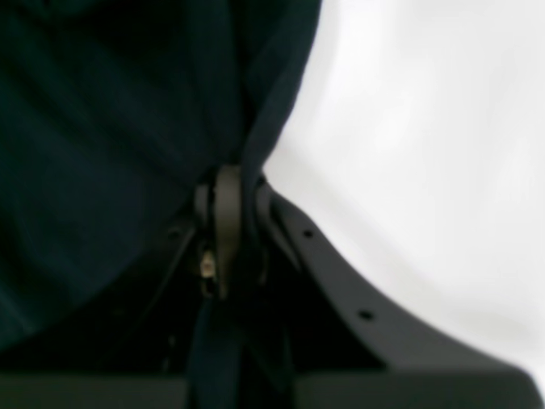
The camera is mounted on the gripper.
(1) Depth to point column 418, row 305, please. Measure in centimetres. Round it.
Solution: It's 18cm away.
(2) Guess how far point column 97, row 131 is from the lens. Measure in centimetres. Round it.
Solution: Somewhere near 16cm.
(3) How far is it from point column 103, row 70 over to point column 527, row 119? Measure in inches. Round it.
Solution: 9in
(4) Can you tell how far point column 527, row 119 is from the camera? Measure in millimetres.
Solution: Close to 174mm.
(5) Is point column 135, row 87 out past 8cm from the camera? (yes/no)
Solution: Yes.
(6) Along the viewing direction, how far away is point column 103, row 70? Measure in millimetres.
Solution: That's 154mm.
